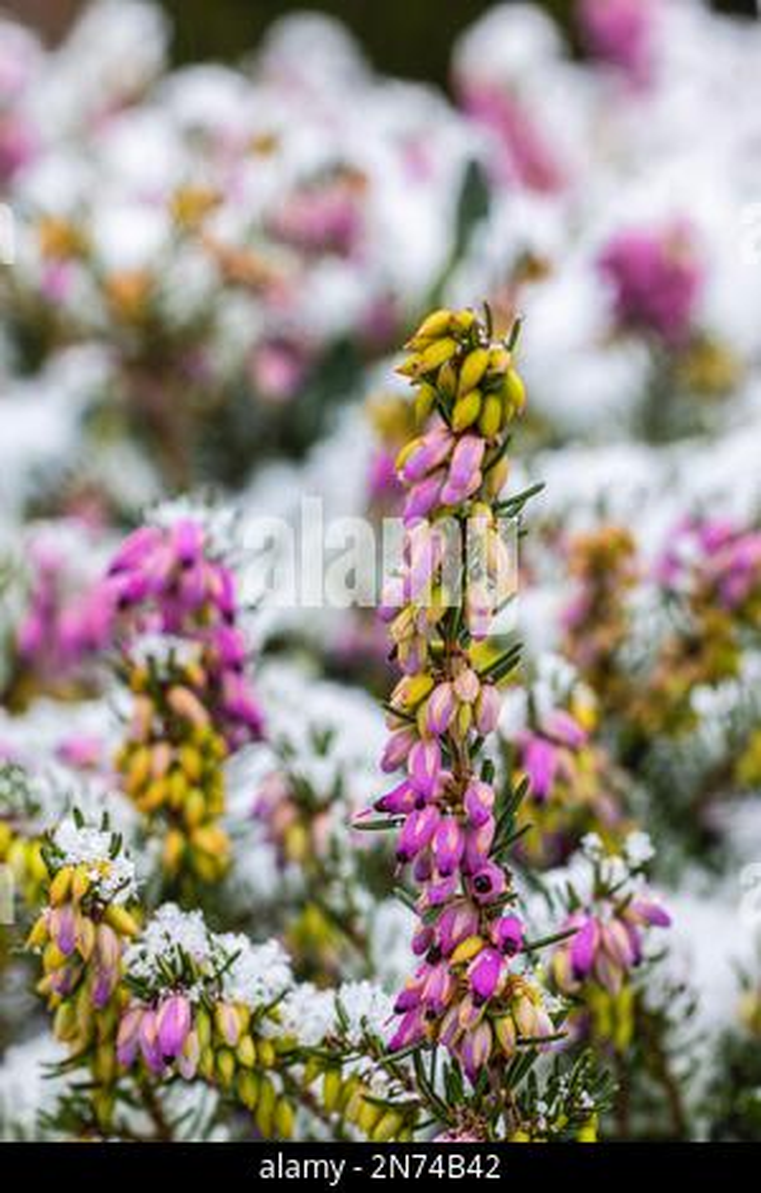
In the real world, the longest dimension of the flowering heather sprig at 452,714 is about 8.0 cm.
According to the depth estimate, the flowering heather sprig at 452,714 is 24.5 cm from the camera.
